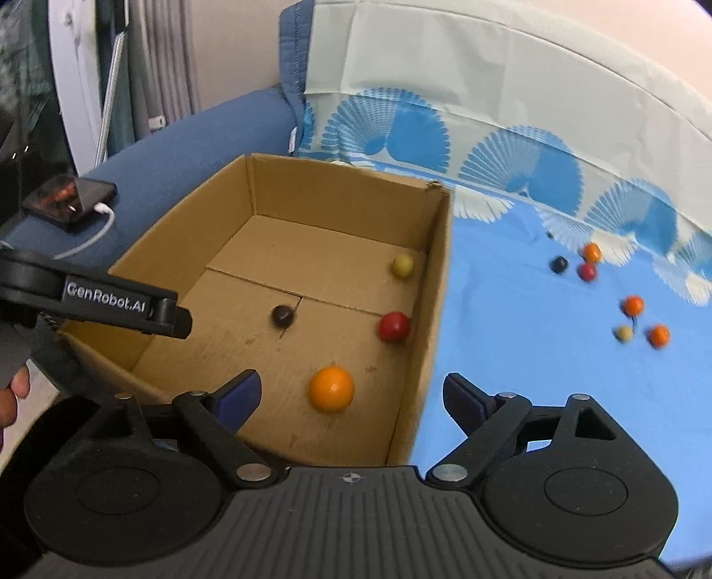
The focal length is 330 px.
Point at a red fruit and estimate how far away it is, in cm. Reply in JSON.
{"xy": [394, 326], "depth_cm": 32.7}
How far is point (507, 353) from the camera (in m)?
0.363
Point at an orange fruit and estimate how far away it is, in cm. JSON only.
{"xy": [332, 385], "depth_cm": 26.1}
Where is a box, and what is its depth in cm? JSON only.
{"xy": [302, 234], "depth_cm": 45.2}
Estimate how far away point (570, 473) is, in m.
0.049
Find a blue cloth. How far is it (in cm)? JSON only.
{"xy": [156, 171], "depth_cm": 35.1}
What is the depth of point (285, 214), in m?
0.467
